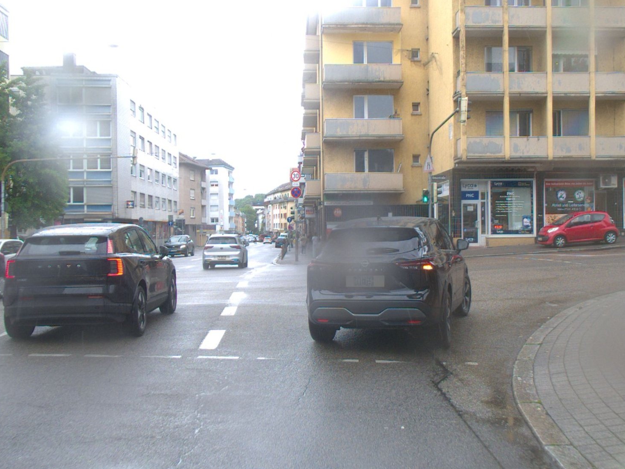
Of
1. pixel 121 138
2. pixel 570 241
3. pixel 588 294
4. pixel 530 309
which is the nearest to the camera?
pixel 530 309

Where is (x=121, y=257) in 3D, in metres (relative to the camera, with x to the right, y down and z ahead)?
(-2.49, 0.29, 8.93)

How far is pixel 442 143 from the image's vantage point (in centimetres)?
3612

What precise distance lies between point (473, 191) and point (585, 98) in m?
6.74

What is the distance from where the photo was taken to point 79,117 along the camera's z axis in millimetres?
60882

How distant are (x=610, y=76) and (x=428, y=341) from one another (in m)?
28.7

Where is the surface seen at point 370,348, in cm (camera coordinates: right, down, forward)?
(69, 129, 815)

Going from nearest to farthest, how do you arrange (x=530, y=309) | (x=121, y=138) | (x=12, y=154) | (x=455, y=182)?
(x=530, y=309) → (x=455, y=182) → (x=12, y=154) → (x=121, y=138)

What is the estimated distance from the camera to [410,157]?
3956cm

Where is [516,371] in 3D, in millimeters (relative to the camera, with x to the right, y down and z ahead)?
(2185, 1400, 7380)

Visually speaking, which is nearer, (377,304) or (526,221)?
(377,304)

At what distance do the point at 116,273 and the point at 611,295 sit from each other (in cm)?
896

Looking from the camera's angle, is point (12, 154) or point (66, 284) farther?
point (12, 154)

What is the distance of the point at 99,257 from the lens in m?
8.72

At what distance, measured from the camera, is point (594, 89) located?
3247cm

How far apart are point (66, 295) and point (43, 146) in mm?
39235

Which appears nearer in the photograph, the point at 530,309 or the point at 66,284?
the point at 66,284

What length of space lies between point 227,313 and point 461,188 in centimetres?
2370

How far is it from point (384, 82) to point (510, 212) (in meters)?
10.0

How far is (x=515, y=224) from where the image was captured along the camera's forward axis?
34046 millimetres

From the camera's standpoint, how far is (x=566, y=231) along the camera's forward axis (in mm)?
30891

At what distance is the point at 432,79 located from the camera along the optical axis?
126 feet

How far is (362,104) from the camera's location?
144ft
